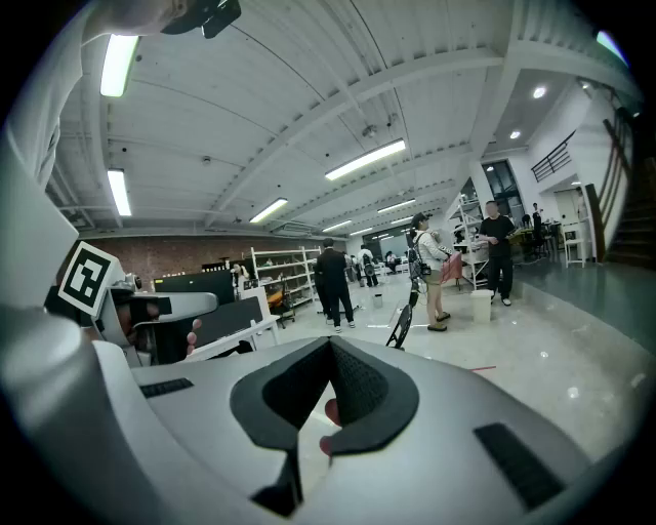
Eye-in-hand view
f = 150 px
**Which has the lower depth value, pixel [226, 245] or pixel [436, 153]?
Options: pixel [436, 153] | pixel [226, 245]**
pixel [436, 153]

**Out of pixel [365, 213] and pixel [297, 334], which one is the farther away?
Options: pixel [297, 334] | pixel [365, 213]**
pixel [365, 213]

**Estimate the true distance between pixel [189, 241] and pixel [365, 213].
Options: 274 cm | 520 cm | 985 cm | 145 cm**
520 cm

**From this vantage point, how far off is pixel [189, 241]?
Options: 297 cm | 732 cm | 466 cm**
297 cm

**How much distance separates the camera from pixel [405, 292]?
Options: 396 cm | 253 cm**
396 cm

